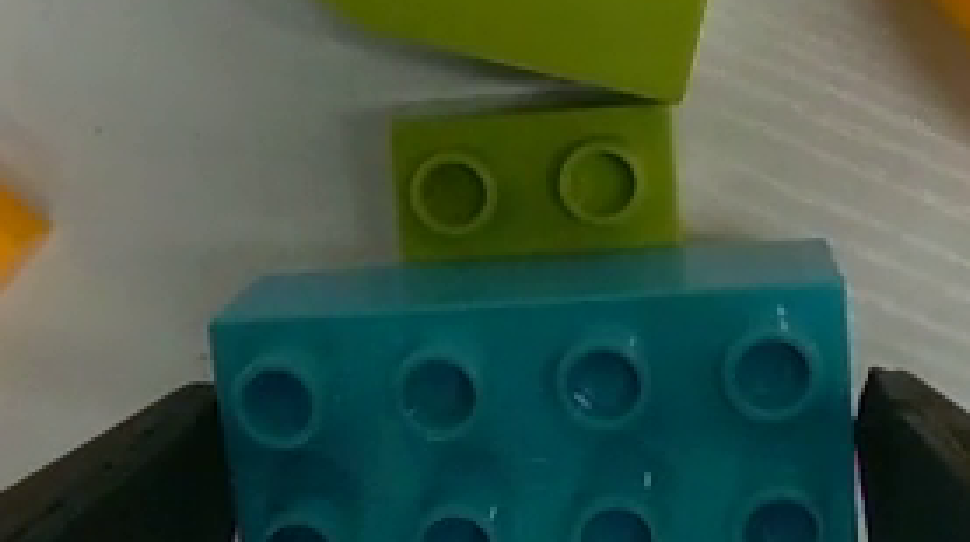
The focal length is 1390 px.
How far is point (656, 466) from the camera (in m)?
0.14
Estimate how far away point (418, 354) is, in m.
0.13
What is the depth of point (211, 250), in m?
0.18
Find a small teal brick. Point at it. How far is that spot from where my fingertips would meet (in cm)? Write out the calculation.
Where the fingertips would meet: at (546, 409), depth ≈ 14.9 cm
Small teal brick: at (569, 421), depth ≈ 13.5 cm
Ahead = object depth - fingertip depth = 13.5 - 14.9 = -1.4 cm
Right of the fingertips ≈ 0.3 cm
Down from the fingertips ≈ -0.1 cm
Distance = sqrt(ahead^2 + right^2 + down^2) = sqrt((-1.4)^2 + 0.3^2 + (-0.1)^2) = 1.4 cm
